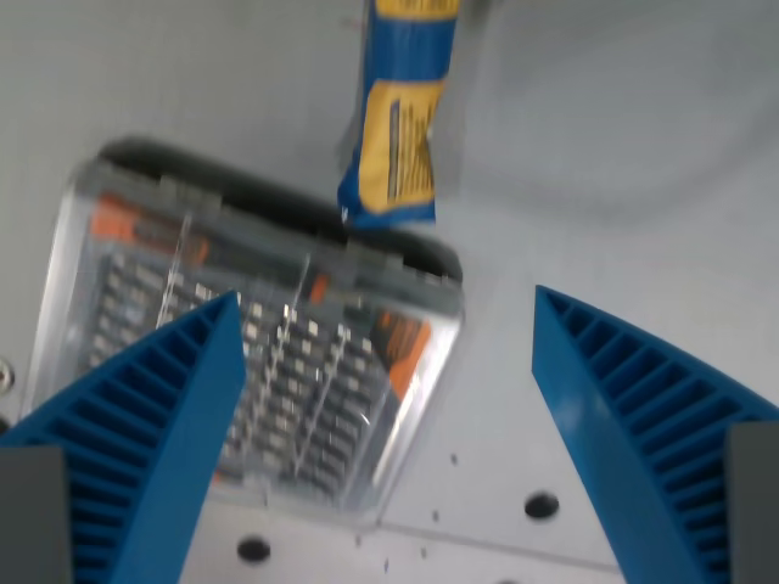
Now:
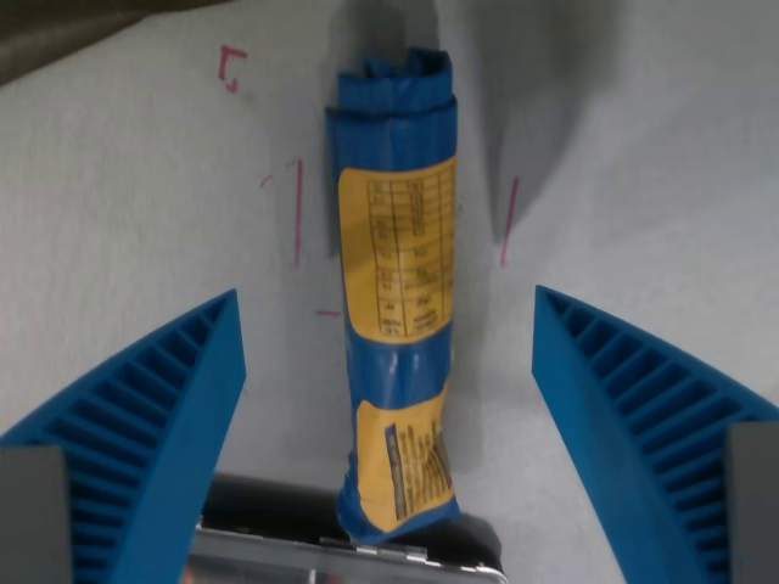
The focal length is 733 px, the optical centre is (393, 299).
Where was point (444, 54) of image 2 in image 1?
out of view
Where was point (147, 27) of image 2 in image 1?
out of view
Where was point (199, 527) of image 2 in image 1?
[217, 203]
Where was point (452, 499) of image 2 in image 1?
[431, 201]
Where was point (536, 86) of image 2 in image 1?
out of view
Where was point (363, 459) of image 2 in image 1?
[367, 138]
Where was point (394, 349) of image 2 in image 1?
[409, 25]
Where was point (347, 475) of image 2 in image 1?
[349, 165]
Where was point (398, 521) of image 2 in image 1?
[388, 202]
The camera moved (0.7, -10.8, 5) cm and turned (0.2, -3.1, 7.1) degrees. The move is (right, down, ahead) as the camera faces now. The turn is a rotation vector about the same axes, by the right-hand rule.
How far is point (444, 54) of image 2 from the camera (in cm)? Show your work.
In image 1: out of view, so can't triangulate
Depth by eye ≈ 18.5 cm
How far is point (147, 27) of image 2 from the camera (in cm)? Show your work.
In image 1: out of view, so can't triangulate
Depth by eye ≈ 20.1 cm
